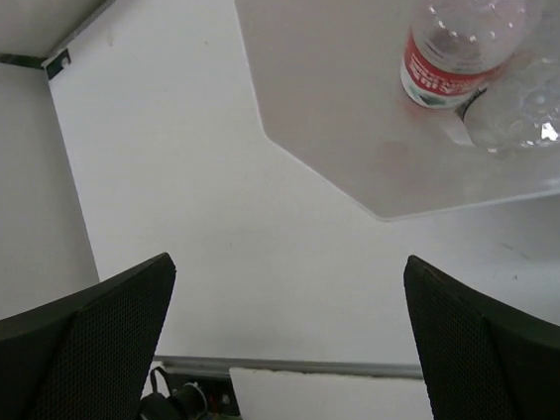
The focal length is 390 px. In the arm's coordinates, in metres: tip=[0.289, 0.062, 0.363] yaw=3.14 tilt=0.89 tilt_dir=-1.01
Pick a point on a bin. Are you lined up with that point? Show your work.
Bin: at (314, 133)
Where the gripper would land if it went straight down: (470, 188)
Gap right in the picture ≈ -0.052 m
Gap up in the picture ≈ 0.053 m
Picture right, in the arm's axes = (cos(yaw), sin(yaw)) = (cos(3.14), sin(3.14)) = (-1.000, 0.002)
Picture up, in the arm's axes = (-sin(yaw), cos(yaw)) = (-0.002, -1.000)
Move = gap right × picture right + gap up × picture up = -0.052 × (-1.000, 0.002) + 0.053 × (-0.002, -1.000) = (0.052, -0.053) m
Goal = tip + move = (0.289, 0.062) + (0.052, -0.053) = (0.341, 0.009) m
Length of the move = √(0.052² + (-0.053)²) = 0.074 m
Lined up (within 0.02 m)? 0.074 ≥ 0.02, so no
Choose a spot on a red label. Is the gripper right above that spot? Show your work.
Red label: at (447, 80)
Where the gripper would land if it went straight down: (470, 188)
Gap right in the picture ≈ 0.019 m, ignoring height (the point only appears left of the landing spot because of the viewpoint)
Gap up in the picture ≈ 0.086 m
Picture right, in the arm's axes = (cos(yaw), sin(yaw)) = (cos(3.14), sin(3.14)) = (-1.000, 0.002)
Picture up, in the arm's axes = (-sin(yaw), cos(yaw)) = (-0.002, -1.000)
Move = gap right × picture right + gap up × picture up = 0.019 × (-1.000, 0.002) + 0.086 × (-0.002, -1.000) = (-0.019, -0.086) m
Goal = tip + move = (0.289, 0.062) + (-0.019, -0.086) = (0.270, -0.024) m
Length of the move = √((-0.019)² + (-0.086)²) = 0.088 m
Lined up (within 0.02 m)? 0.088 ≥ 0.02, so no
